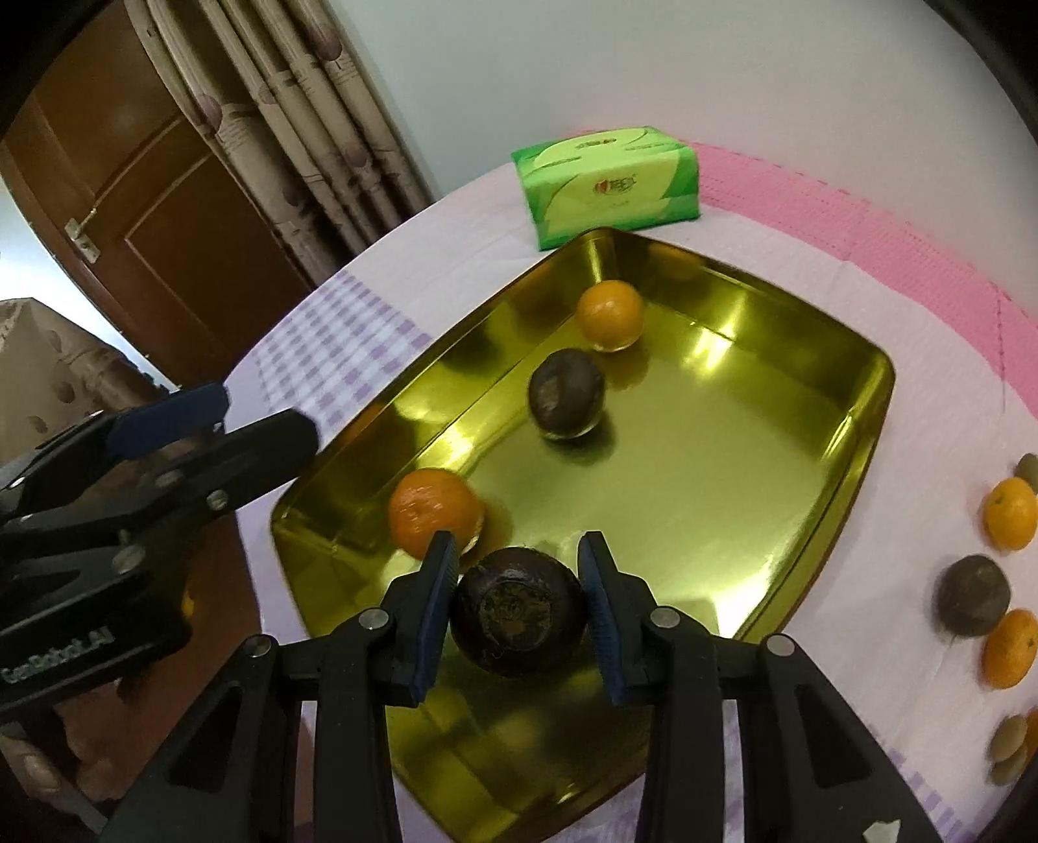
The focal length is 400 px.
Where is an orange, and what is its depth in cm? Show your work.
Pixel: (430, 498)
Endpoints: (388, 519), (482, 502)
Size in the image = √((482 − 388)² + (519 − 502)²) = 96 px
Real size ≈ 4.0 cm
Depth = focal length × real size ÷ size in the image = 400 × 4.0 ÷ 96 = 16.7 cm
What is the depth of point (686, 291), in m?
0.186
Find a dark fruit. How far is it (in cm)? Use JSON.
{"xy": [517, 607], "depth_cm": 9.4}
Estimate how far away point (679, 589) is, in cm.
13.9
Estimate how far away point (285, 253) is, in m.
0.881
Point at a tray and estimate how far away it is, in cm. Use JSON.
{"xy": [719, 475], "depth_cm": 15.7}
